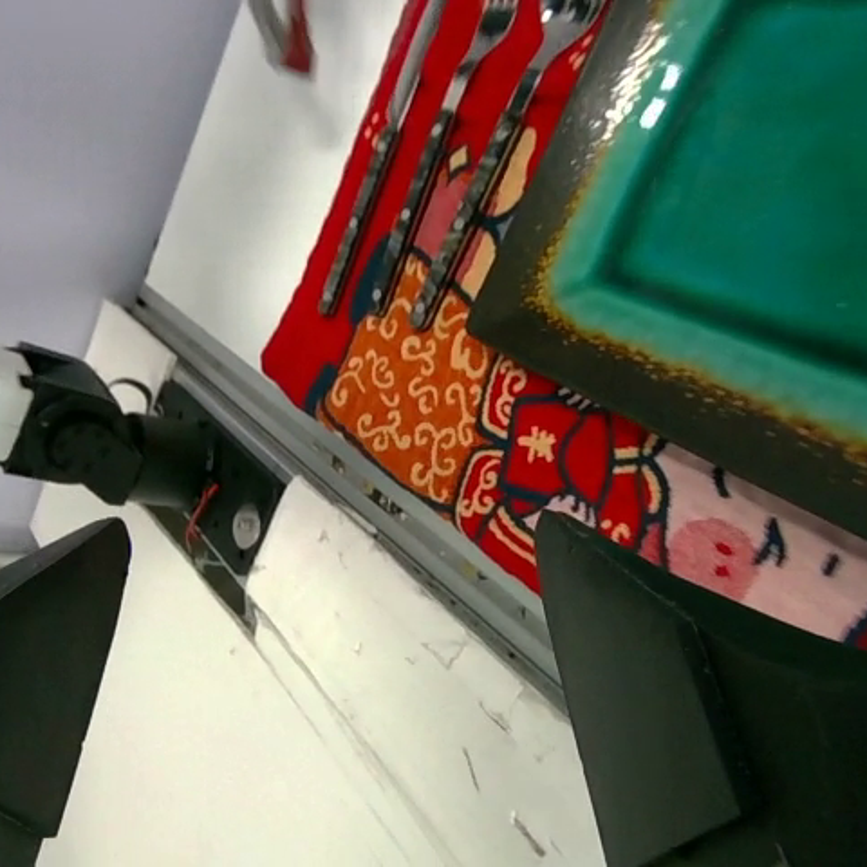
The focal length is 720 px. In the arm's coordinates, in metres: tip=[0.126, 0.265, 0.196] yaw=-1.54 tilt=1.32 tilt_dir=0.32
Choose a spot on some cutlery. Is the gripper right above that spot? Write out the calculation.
Cutlery: at (423, 179)
Where the gripper would land: (686, 585)
Gap right in the picture: about -0.099 m
Gap up in the picture: about 0.221 m
Picture right, in the arm's axes = (cos(yaw), sin(yaw)) = (cos(-1.54), sin(-1.54)) = (0.031, -1.000)
Picture up, in the arm's axes = (-sin(yaw), cos(yaw)) = (1.000, 0.031)
Move = gap right * picture right + gap up * picture up = -0.099 * (0.031, -1.000) + 0.221 * (1.000, 0.031) = (0.218, 0.106) m
Target = tip + move = (0.126, 0.265) + (0.218, 0.106) = (0.344, 0.371) m
Length of the move = sqrt(0.218^2 + 0.106^2) = 0.242 m
Lined up (within 0.02 m)? 0.242 >= 0.02, so no
